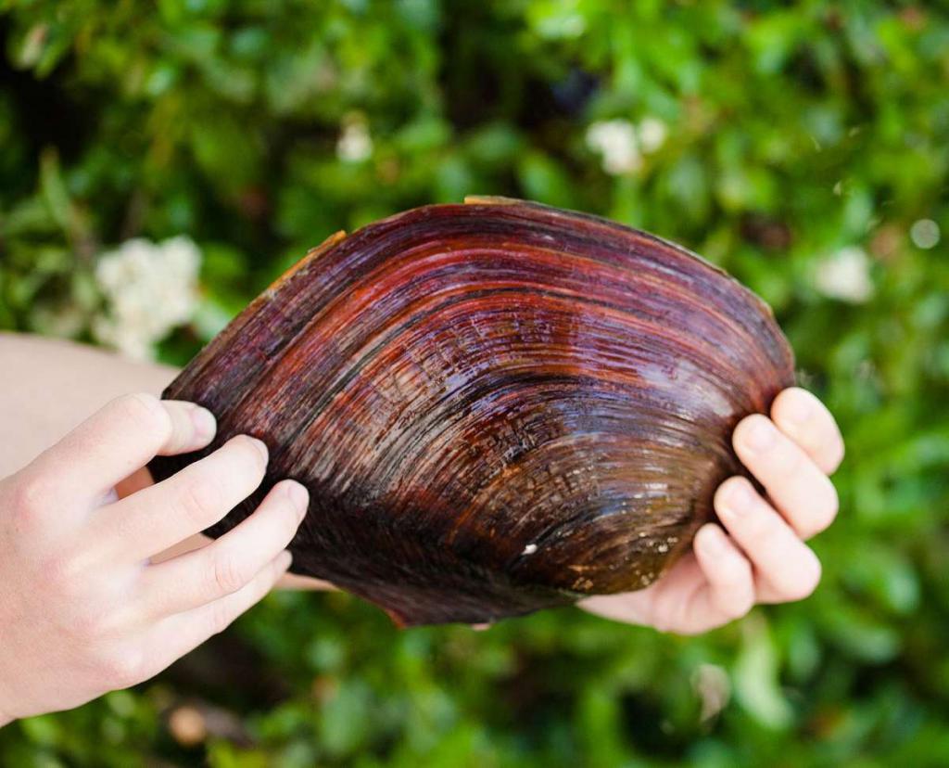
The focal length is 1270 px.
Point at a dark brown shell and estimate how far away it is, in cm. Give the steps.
Location: (492, 403)
Opposite edges: (151, 464), (791, 378)
Size in the image = √((791 - 151)² + (464 - 378)²) = 646 px
Actual size ≈ 20.0 cm
Distance = focal length × actual size / size in the image = 1270 × 20.0 / 646 = 39.3 cm
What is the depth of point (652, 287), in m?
0.386
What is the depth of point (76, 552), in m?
0.352
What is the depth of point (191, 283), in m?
0.547
